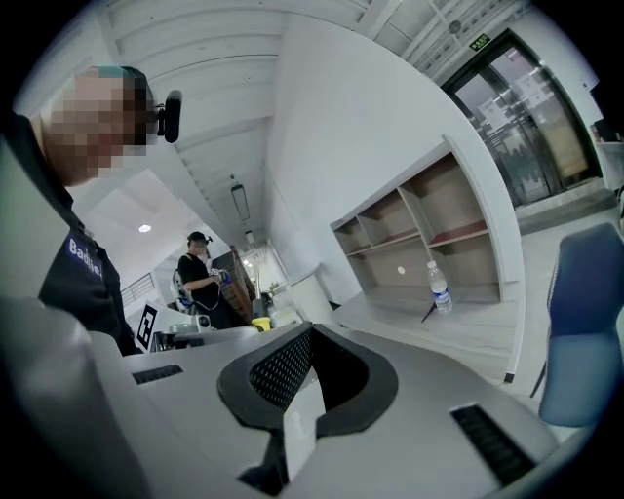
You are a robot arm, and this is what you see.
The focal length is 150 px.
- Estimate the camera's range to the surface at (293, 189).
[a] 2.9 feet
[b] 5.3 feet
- b
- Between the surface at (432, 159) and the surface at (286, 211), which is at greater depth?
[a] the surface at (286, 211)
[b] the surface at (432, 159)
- a
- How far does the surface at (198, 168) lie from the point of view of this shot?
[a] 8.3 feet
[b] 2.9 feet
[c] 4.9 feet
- c
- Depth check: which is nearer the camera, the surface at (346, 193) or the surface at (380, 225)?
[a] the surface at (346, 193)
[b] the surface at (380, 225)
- b
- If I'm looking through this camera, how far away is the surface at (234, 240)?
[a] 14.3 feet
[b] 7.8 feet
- a
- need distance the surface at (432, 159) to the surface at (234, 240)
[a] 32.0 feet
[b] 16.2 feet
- b
